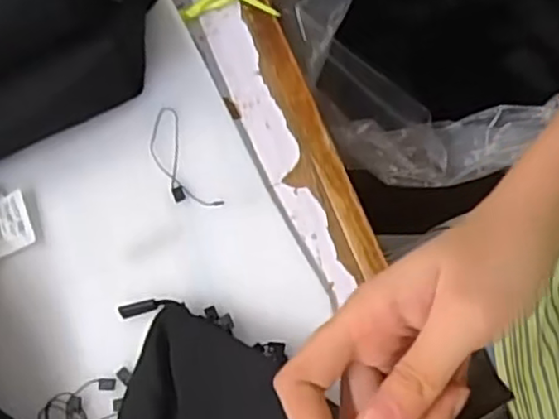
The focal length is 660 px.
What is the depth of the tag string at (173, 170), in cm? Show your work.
Edge pixels: (161, 107), (214, 207)
True span ~ 7.6 cm
Span in the image = sqrt((214 - 161)**2 + (207 - 107)**2) = 113 px
Distance = focal length * true span / span in the image = 660 * 7.6 / 113 = 44.4 cm
